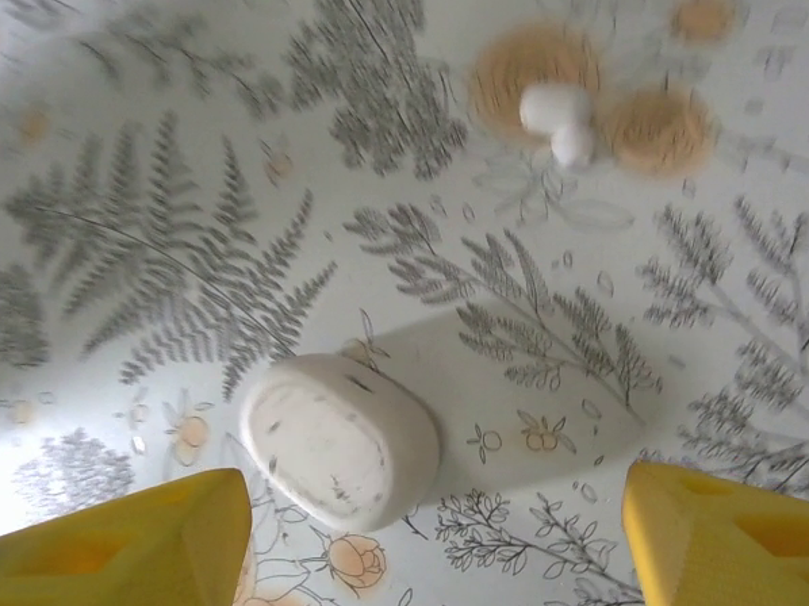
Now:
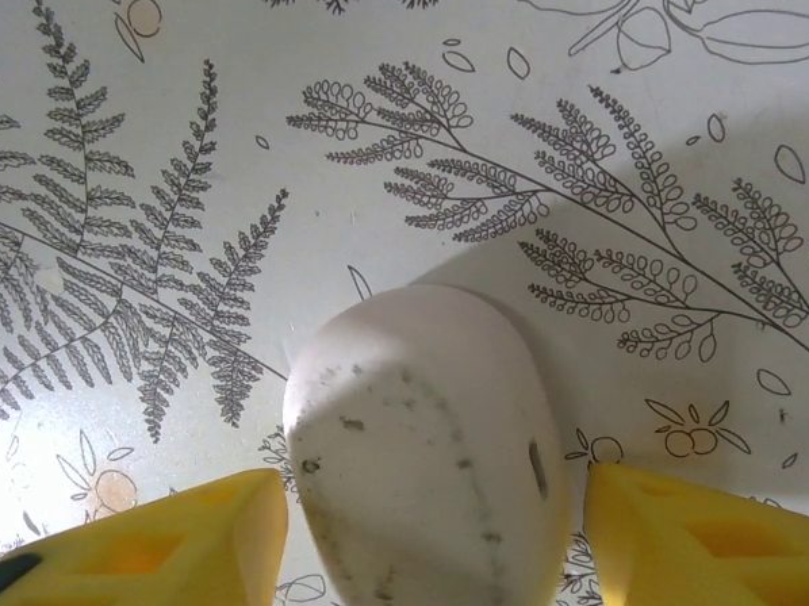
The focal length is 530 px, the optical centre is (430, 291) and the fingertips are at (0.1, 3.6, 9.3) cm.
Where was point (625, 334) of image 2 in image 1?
[509, 369]
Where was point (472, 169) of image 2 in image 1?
[437, 264]
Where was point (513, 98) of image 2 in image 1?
[464, 230]
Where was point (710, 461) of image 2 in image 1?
[552, 455]
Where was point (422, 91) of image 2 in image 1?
[417, 220]
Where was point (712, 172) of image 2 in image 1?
[564, 282]
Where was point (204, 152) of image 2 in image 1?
[296, 236]
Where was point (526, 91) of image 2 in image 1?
[471, 227]
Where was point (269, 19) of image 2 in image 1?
[346, 175]
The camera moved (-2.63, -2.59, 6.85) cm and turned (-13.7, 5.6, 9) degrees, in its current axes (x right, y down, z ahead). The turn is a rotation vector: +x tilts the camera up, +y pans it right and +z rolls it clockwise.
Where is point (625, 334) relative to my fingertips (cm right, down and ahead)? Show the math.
Match in image 1: (509, 369)
Lens distortion: small
Without the rotation = (509, 369) rotated by (13.7, -5.6, -9) degrees = (458, 233)
Disparity in x = 458 - 625 = -167 px
Pixels from centre = 458 - 430 = 28 px
Depth = (focal length * move right - pixels from centre * move ahead) / disparity = (530 * (-2.63) - 28 * 6.85) / (-167) = (-1393.9 - 191.8) / (-167) = -1585.7 / (-167) = 9.5 cm
Right of the camera = (x - centre x) * depth / focal length = (625 - 430) * 9.5 / 530 = 3.5 cm
Down from the camera = (y - centre y) * depth / focal length = (334 - 291) * 9.5 / 530 = 0.8 cm
Offset = (right, down, depth) - fingertips = (3.5, 0.8, 9.5) - (0.1, 3.6, 9.3) = (3.4, -2.8, 0.2) cm
Between the fingers? no
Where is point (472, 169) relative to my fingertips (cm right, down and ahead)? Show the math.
Match in image 1: (437, 264)
Lens distortion: small
Without the rotation = (437, 264) rotated by (13.7, -5.6, -9) degrees = (369, 136)
Disparity in x = 369 - 472 = -103 px
Pixels from centre = 369 - 430 = -61 px
Depth = (focal length * move right - pixels from centre * move ahead) / disparity = (530 * (-2.63) - (-61) * 6.85) / (-103) = (-1393.9 - (-417.85)) / (-103) = -976.05 / (-103) = 9.5 cm
Right of the camera = (x - centre x) * depth / focal length = (472 - 430) * 9.5 / 530 = 0.8 cm
Down from the camera = (y - centre y) * depth / focal length = (169 - 291) * 9.5 / 530 = -2.2 cm
Offset = (right, down, depth) - fingertips = (0.8, -2.2, 9.5) - (0.1, 3.6, 9.3) = (0.7, -5.8, 0.2) cm
Between the fingers? no
